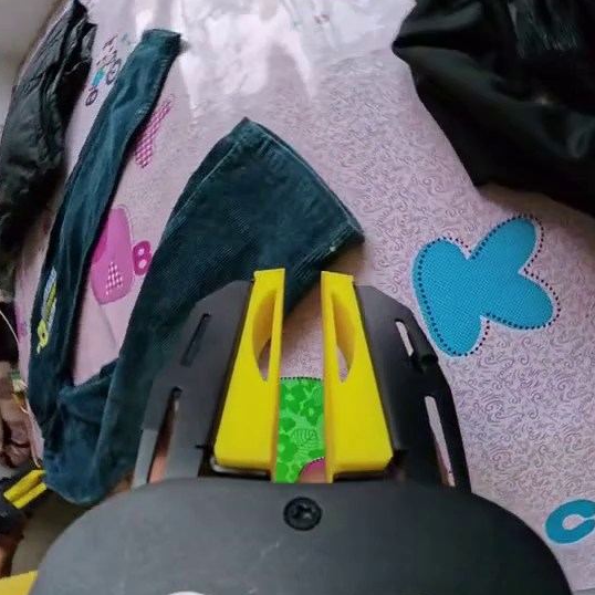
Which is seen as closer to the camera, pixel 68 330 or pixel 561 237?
pixel 561 237

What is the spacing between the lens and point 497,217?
7.37 inches

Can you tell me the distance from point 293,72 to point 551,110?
23.2cm

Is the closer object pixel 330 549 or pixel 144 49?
pixel 330 549

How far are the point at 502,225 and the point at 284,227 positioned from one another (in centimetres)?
16.8

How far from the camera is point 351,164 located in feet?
0.762

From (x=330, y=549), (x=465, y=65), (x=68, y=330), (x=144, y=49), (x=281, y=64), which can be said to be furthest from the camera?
(x=68, y=330)

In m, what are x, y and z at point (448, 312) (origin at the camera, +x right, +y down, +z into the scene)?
(0.106, 0.012, 0.204)

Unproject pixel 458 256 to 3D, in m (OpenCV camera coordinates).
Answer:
(0.113, -0.028, 0.200)

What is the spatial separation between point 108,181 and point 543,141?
0.534 metres

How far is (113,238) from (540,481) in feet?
1.884

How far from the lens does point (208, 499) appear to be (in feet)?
0.158

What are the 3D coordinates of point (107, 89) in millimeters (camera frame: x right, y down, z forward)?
(-381, -406, 459)

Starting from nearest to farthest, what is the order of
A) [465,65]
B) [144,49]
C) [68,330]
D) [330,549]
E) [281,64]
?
[330,549] < [465,65] < [281,64] < [144,49] < [68,330]

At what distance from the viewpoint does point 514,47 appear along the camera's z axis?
0.143 metres

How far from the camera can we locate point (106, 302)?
1.418ft

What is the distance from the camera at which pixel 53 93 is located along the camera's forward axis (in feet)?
1.589

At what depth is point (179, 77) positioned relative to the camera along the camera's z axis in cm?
34.1

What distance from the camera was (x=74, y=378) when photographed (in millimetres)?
517

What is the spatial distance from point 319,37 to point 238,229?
0.213 metres

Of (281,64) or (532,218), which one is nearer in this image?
(532,218)

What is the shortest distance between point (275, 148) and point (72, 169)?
1.815 ft

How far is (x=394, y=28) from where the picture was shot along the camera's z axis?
20.4cm
